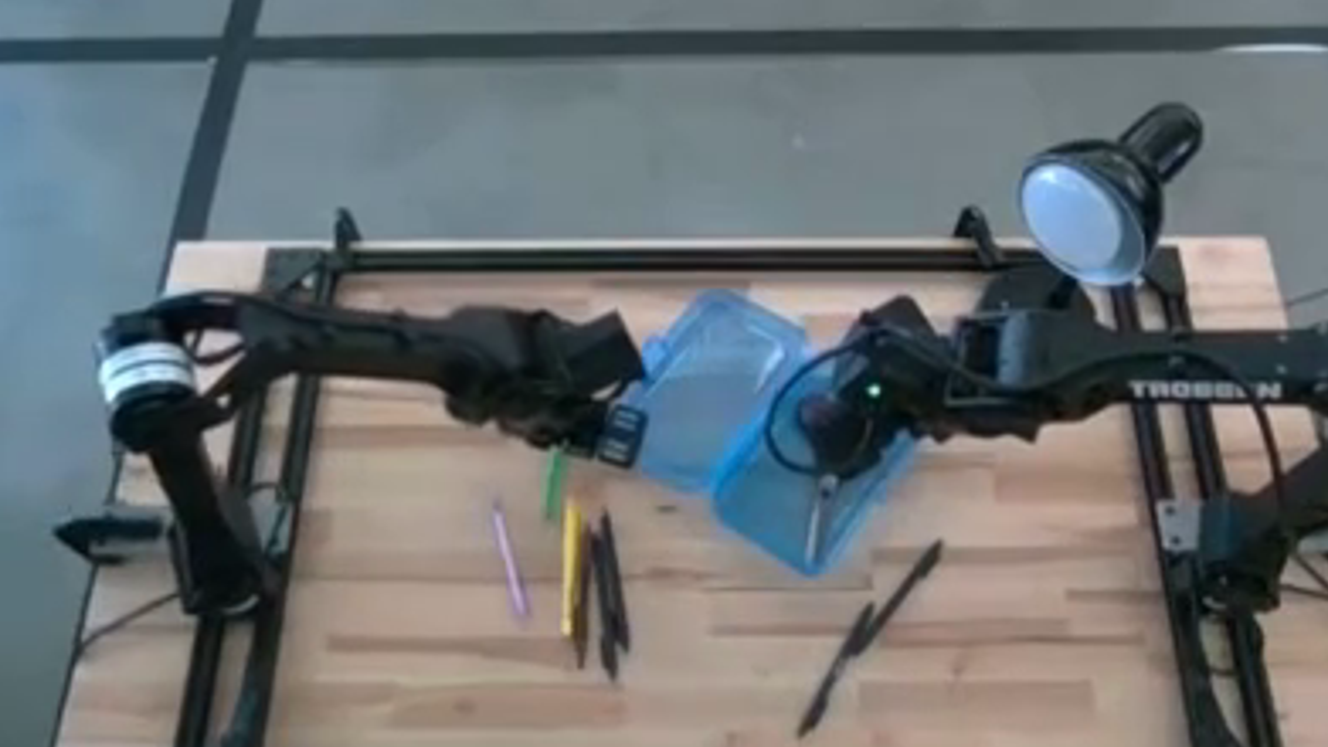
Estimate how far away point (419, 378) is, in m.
0.81
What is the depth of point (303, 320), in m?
0.74
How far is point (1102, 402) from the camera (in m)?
0.73
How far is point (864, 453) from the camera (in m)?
0.89
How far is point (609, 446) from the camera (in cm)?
99.8
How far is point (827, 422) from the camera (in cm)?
87.9
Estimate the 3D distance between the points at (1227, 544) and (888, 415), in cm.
30.0
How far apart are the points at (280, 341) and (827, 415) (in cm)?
42.0
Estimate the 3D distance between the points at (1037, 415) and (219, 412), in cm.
54.6
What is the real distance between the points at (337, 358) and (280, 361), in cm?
4.2
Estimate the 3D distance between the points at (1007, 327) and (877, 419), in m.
0.17
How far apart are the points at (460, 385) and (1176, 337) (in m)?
0.51
